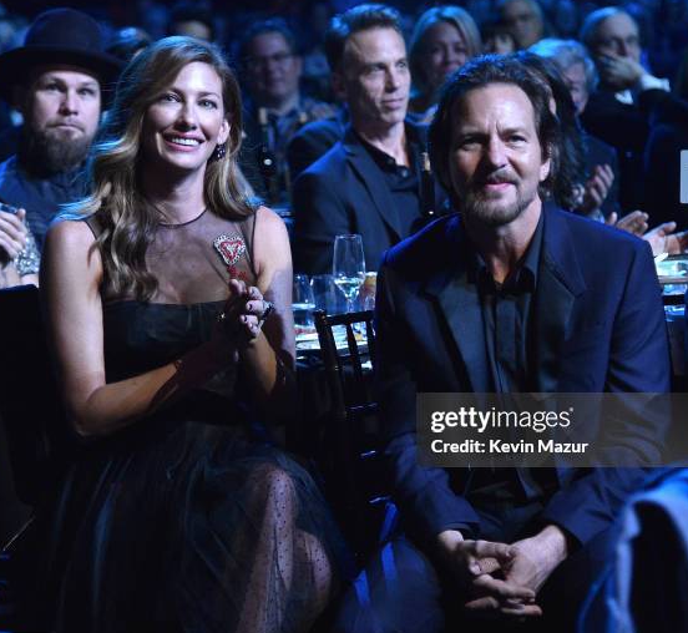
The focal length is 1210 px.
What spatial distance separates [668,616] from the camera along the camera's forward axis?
1.66 meters

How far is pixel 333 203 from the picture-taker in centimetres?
491

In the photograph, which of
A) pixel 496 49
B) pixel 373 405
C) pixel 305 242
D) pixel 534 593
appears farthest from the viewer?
pixel 496 49

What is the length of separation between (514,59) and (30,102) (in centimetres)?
285

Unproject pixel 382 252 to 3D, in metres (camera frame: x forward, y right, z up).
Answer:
(4.88, 0.15, 0.26)

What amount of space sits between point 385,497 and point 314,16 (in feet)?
28.0

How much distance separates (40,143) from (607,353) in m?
3.09

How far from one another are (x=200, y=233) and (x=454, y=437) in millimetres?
1010

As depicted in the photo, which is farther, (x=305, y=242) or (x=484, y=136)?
(x=305, y=242)

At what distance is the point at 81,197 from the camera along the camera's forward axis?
379cm

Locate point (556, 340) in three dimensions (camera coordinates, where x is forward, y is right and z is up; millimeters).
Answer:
(2842, 497, -57)

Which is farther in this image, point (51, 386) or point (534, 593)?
point (51, 386)

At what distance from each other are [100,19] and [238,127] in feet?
29.9

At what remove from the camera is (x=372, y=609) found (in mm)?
2628

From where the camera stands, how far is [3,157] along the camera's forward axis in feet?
20.2

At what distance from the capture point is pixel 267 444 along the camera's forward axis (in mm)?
3214

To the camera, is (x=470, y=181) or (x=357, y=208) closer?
(x=470, y=181)

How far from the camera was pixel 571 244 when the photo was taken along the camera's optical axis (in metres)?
2.91

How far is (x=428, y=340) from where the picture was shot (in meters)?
2.91

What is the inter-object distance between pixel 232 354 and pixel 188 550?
49 cm

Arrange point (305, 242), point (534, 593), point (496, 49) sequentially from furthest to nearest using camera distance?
point (496, 49) → point (305, 242) → point (534, 593)

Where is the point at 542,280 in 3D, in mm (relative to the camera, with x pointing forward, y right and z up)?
(2868, 470, 84)

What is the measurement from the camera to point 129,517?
3050 millimetres
